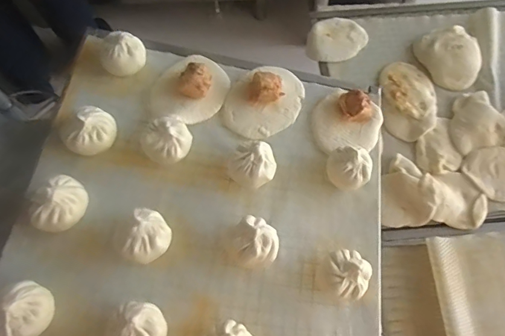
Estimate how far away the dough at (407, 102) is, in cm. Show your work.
Endpoints: (407, 63), (407, 143)
Physical span ≈ 12.8 cm
Span in the image = 143 - 63 = 80 px
Focal length ≈ 440 px
Depth = focal length · physical span / span in the image = 440 · 12.8 / 80 = 70.4 cm
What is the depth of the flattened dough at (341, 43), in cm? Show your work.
Endpoints: (306, 40), (368, 40)
Physical span ≈ 10.5 cm
Span in the image = 368 - 306 = 62 px
Depth = focal length · physical span / span in the image = 440 · 10.5 / 62 = 74.5 cm
